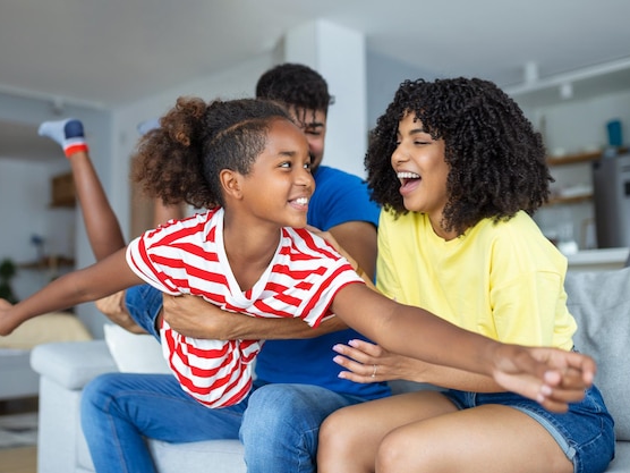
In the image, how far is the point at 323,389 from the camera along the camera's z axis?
56.0 inches

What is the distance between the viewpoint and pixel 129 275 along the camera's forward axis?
1.40 meters

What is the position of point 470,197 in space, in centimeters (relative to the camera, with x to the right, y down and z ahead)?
(31, -8, 132)

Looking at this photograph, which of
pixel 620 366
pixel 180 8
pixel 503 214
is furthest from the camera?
pixel 180 8

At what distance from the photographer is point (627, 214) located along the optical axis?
18.5 feet

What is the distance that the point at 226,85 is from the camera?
19.5ft

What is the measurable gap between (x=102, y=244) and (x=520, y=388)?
139cm

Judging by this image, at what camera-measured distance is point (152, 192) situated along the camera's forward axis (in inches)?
59.2

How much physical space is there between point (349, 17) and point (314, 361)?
3.77 meters

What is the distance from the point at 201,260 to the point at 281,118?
334mm

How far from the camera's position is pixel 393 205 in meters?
1.53

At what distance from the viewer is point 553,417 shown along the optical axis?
115 centimetres

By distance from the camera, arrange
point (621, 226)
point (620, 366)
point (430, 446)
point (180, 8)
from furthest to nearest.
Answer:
point (621, 226) → point (180, 8) → point (620, 366) → point (430, 446)

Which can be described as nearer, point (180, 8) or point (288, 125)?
point (288, 125)

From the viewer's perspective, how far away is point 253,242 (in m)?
1.31

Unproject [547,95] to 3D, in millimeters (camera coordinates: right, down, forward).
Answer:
(2210, -1333, 6281)

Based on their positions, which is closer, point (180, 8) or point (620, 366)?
point (620, 366)

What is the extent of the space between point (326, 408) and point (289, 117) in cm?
61

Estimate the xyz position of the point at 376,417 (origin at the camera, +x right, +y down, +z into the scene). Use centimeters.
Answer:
(12, 34, 124)

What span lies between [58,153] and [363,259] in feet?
23.9

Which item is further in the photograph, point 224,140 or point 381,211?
point 381,211

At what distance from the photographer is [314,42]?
16.0 ft

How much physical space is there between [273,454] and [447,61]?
5.19m
